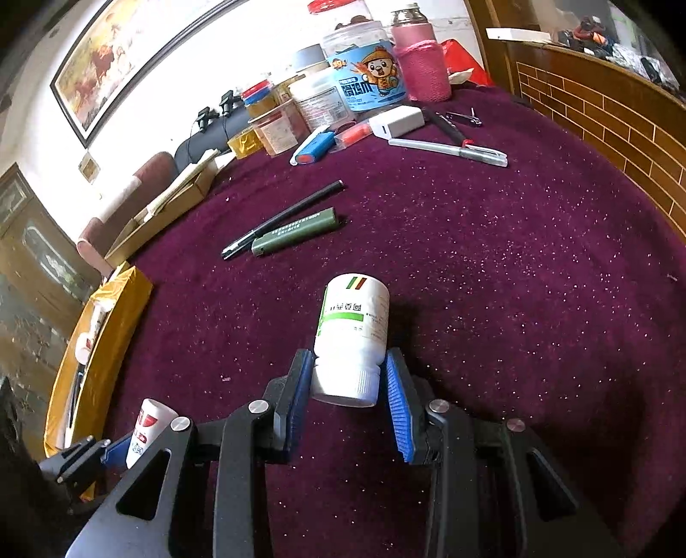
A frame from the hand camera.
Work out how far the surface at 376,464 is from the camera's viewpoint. Approx. 10.1 centimetres.
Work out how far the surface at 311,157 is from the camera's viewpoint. Approx. 31.4 centimetres.
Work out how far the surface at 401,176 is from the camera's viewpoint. Approx. 22.8 centimetres.
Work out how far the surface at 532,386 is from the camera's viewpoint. Approx. 9.4 centimetres.
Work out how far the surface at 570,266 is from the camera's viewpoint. Approx. 11.6 centimetres.
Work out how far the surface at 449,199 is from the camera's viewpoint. Approx. 18.7 centimetres.
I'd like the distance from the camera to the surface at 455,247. Approx. 15.8 centimetres.
